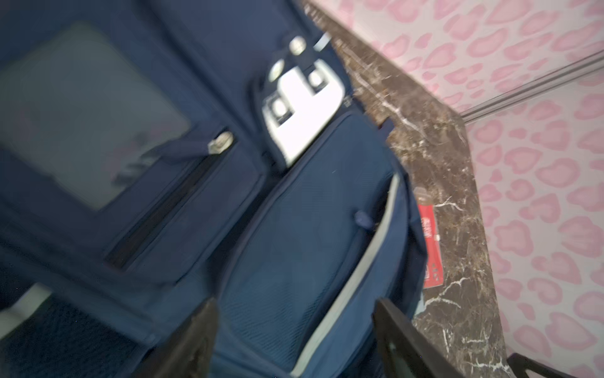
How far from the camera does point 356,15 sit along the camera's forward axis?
44.3cm

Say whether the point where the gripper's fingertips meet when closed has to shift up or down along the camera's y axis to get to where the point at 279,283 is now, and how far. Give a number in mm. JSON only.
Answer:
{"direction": "down", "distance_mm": 20}

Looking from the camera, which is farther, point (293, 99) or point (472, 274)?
point (472, 274)

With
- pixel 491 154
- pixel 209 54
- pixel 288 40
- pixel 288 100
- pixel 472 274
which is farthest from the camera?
pixel 491 154

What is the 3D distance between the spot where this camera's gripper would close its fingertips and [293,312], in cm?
9.1

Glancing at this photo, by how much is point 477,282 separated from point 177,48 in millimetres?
715

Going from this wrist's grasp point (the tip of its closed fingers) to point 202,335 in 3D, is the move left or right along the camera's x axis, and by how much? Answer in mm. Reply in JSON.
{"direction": "left", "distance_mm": 33}

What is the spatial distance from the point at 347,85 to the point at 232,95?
0.168 m

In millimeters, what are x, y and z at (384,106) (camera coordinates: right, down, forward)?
(189, -161, 444)

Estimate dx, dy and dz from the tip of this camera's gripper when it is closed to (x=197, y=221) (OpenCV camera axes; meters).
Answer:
(-0.067, -0.030, 0.053)

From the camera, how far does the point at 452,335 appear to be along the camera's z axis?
16.30 inches

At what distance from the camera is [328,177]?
21.1 cm

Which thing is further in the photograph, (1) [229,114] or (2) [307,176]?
(2) [307,176]

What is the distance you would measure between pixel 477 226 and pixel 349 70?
0.535 m

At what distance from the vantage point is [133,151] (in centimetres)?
13.7

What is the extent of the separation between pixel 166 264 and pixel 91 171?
68 millimetres

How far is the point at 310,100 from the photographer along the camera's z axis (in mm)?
216

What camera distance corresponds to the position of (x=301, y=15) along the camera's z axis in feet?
0.860

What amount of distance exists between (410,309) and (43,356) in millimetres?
293

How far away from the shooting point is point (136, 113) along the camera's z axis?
0.141 meters

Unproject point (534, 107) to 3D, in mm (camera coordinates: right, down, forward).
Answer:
(687, -215, 602)

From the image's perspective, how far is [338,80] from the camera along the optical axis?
0.799ft

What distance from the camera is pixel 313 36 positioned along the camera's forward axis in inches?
10.62

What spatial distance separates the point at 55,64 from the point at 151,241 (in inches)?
4.35

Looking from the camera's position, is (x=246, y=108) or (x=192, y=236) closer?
(x=192, y=236)

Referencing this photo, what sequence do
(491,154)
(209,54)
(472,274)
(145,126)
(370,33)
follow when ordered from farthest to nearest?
(491,154), (472,274), (370,33), (209,54), (145,126)

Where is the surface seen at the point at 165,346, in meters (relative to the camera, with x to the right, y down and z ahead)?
(-0.040, 0.047, 0.066)
